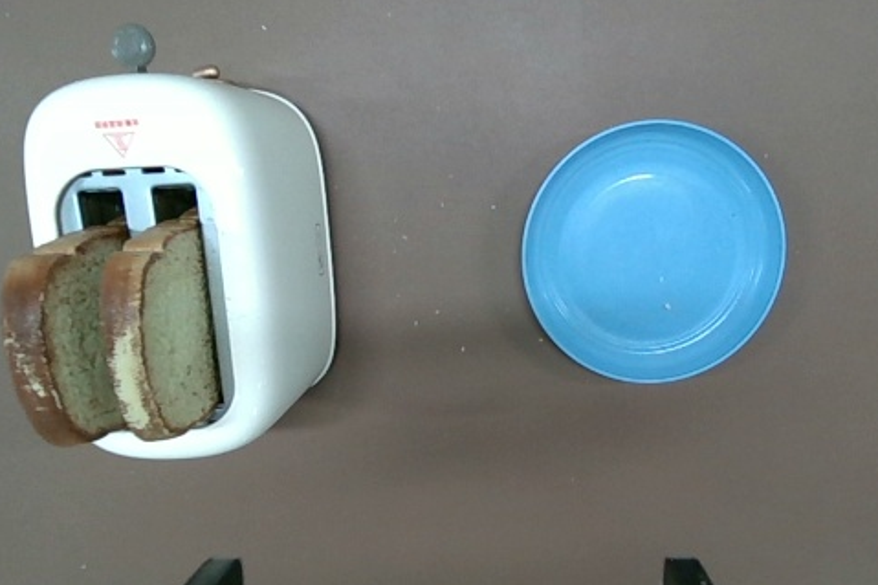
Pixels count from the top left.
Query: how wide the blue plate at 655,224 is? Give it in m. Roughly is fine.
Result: 0.20
